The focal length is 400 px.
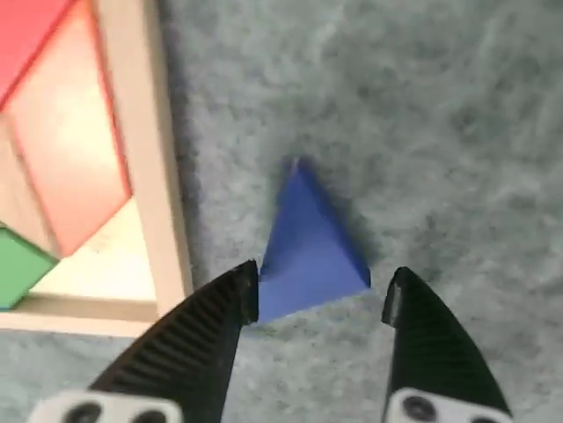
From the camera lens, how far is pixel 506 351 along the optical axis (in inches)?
5.98

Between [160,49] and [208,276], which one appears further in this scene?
[208,276]

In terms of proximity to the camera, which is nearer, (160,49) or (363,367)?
(160,49)

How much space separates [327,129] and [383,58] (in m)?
0.021

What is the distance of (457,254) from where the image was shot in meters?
0.125

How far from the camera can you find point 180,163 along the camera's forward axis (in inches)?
4.47

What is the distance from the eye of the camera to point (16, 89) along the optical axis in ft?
0.310

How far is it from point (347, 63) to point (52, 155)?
7.9cm

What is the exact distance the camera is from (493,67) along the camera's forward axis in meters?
0.091

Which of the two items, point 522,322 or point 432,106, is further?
point 522,322

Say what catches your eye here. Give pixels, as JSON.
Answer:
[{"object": "dark blue triangle", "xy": [308, 238]}]

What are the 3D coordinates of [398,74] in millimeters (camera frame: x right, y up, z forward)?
(28, 31, 93)

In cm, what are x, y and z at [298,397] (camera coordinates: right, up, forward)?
(1.0, -8.7, 18.3)

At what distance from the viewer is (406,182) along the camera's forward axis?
0.365ft

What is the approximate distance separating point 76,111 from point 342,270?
0.281 feet

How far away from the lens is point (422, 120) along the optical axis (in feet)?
0.328

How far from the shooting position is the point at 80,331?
0.490ft

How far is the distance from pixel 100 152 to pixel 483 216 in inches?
4.22
